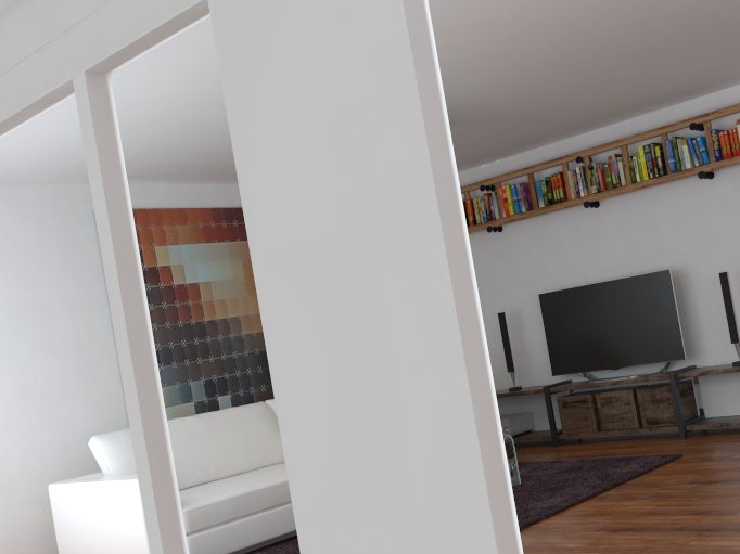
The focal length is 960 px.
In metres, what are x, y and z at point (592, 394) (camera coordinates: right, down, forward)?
(1.79, 0.94, 7.61)

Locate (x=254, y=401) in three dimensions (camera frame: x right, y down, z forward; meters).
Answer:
(-0.88, 0.96, 7.41)

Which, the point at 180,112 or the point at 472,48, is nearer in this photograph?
the point at 472,48

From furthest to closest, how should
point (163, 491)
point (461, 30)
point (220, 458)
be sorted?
point (220, 458) > point (461, 30) > point (163, 491)

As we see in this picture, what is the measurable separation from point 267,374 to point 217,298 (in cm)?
72

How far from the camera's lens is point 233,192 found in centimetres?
764

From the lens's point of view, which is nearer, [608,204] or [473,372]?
[473,372]

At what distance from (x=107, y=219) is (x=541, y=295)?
5012 millimetres

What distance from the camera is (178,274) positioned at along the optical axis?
714 cm

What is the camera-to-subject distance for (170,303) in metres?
7.04

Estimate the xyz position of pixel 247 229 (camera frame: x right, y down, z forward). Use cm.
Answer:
(-38, -15, 308)

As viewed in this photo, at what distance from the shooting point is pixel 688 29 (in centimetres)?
528

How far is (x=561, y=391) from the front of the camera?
8.17 m

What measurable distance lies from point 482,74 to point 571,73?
2.13ft

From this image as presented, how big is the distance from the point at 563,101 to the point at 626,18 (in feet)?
5.45

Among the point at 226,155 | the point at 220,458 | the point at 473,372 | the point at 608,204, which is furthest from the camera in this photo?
the point at 608,204

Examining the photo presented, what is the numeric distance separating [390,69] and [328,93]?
0.80 ft

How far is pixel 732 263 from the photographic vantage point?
704 centimetres

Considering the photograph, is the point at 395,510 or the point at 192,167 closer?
the point at 395,510

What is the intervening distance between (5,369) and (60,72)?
2.76 metres

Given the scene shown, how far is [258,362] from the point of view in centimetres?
751

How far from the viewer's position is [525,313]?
330 inches

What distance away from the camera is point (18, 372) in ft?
20.3
